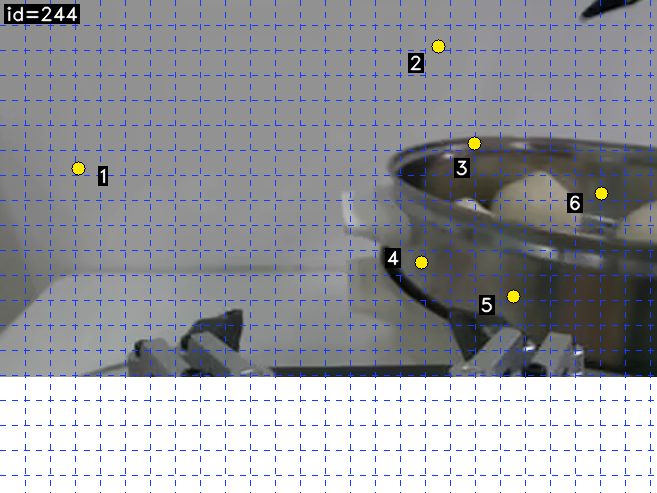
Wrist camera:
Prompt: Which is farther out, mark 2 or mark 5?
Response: Mark 2

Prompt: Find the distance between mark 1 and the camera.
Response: Approximately 66.9 centimetres

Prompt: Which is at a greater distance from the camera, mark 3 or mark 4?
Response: Mark 3

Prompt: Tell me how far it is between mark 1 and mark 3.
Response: Approximately 50.0 centimetres

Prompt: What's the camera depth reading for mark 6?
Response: Approximately 47.9 centimetres

